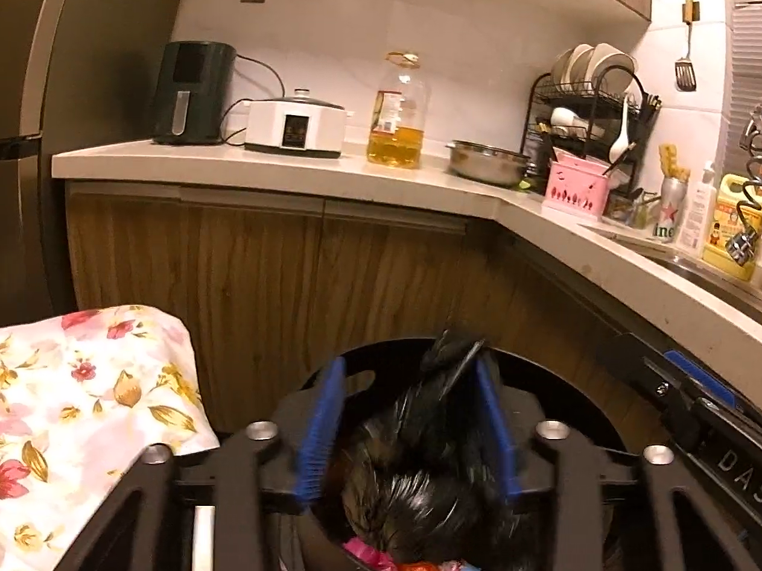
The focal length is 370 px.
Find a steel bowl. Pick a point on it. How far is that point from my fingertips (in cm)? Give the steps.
Where the fingertips would meet: pixel (407, 367), depth ≈ 13.1 cm
Steel bowl: pixel (488, 161), depth ≈ 103.9 cm
Ahead = object depth − fingertip depth = 103.9 − 13.1 = 90.8 cm
Right of the fingertips ≈ 23.9 cm
Down from the fingertips ≈ -36.0 cm
Straight-line distance = √(ahead² + right² + down²) = √(90.8² + 23.9² + (-36.0)²) = 100.6 cm
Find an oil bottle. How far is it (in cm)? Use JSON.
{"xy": [398, 113], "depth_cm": 95.1}
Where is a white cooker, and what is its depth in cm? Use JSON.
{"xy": [295, 125], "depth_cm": 81.3}
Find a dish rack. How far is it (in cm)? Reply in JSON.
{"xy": [594, 122], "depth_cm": 92.7}
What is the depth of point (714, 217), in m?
0.640
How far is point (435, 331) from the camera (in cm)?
83.3
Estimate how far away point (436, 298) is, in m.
0.801
